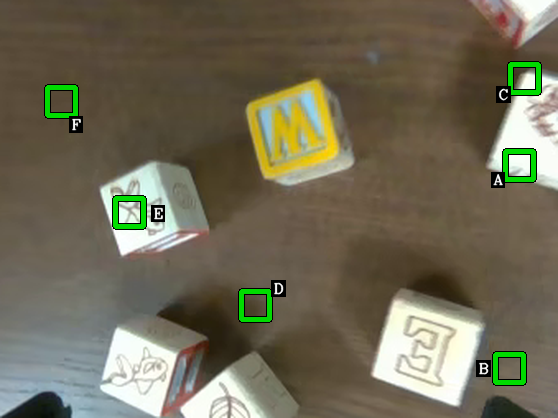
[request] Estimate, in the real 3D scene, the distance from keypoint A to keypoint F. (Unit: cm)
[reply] 21.6 cm
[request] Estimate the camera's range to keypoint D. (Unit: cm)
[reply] 23.4 cm
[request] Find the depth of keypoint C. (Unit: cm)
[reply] 17.8 cm
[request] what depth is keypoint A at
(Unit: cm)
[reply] 17.9 cm
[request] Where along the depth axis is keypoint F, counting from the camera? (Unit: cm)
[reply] 27.2 cm
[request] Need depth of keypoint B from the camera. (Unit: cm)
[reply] 20.2 cm
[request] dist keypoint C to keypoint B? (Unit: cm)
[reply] 10.6 cm
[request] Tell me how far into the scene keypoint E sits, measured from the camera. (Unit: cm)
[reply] 22.0 cm
